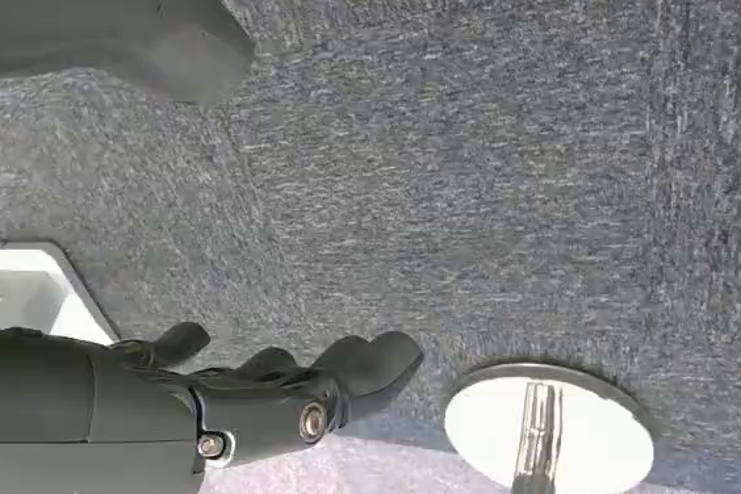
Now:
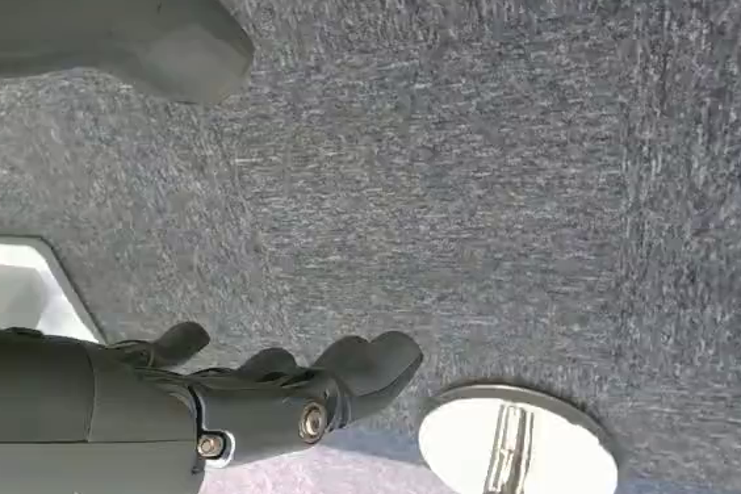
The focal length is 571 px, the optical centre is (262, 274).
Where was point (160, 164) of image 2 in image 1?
[169, 157]
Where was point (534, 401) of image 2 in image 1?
[562, 377]
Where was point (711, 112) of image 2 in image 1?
[739, 61]
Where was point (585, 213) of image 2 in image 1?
[608, 178]
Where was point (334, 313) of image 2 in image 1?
[352, 299]
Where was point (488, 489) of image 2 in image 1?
[518, 472]
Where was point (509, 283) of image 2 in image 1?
[531, 256]
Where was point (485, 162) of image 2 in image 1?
[501, 131]
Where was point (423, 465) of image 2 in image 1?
[451, 451]
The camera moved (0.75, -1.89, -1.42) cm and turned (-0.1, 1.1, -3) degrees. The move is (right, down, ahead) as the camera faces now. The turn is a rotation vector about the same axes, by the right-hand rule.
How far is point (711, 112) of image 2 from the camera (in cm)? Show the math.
Same point in image 1: (739, 61)
Lens distortion: too large to triangulate
Estimated depth ≈ 54.6 cm
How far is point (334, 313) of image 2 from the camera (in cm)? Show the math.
Same point in image 1: (352, 299)
Lens distortion: small
Corrected for the turn = (352, 299) rotated by (0.1, -1.1, 3) degrees = (339, 302)
Disparity in y = 302 - 313 = -11 px
Pixels from centre = 302 - 274 = 28 px
Depth = (focal length × move down - pixels from centre × move ahead) / disparity = (571 × (-1.89) - 28 × (-1.42)) / (-11) = (-1079.19 - (-39.76)) / (-11) = -1039.43 / (-11) = 94.5 cm
